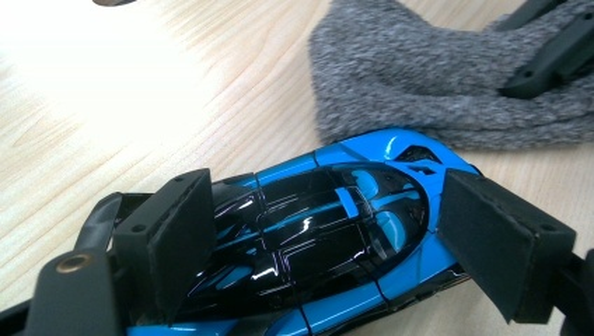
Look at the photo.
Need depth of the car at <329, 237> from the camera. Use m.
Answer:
0.100 metres.
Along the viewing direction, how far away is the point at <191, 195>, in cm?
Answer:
7.8 centimetres.
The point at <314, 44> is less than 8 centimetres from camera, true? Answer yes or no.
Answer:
No.
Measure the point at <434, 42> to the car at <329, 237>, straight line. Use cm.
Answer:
10.2 centimetres.
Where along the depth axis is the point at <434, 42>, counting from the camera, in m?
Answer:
0.138 metres.
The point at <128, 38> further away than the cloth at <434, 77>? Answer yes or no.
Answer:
Yes.
